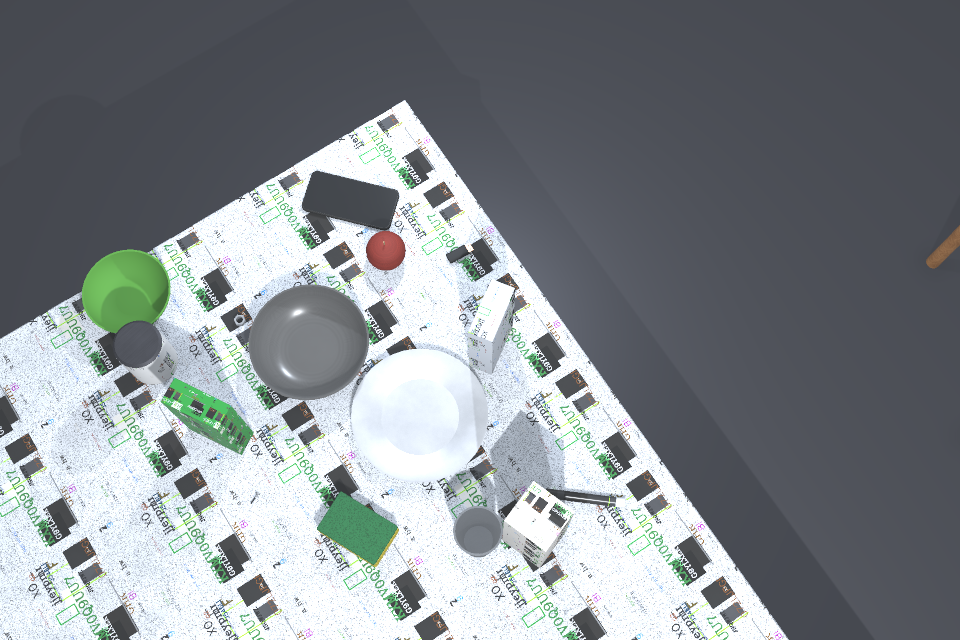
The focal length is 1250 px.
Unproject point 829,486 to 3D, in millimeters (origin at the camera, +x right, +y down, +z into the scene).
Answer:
(704, 336, 2518)

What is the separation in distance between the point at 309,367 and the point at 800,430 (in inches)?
43.50

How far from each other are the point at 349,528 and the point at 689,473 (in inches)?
35.91

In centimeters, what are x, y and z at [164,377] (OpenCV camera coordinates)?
(-49.0, 8.9, 194.2)

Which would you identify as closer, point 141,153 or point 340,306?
point 340,306

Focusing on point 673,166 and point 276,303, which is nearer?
point 276,303

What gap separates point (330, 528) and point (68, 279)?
1106 millimetres

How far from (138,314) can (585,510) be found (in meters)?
0.771

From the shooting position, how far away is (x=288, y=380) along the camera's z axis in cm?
195.1

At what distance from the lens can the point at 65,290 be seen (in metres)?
2.650

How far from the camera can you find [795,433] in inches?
100.42

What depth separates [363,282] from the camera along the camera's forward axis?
6.594 ft

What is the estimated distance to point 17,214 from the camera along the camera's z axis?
2.702m

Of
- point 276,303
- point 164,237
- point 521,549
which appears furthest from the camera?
point 164,237

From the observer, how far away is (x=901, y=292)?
264.0cm

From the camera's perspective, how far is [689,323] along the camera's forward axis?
8.601 feet

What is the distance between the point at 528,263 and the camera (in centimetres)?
266.3
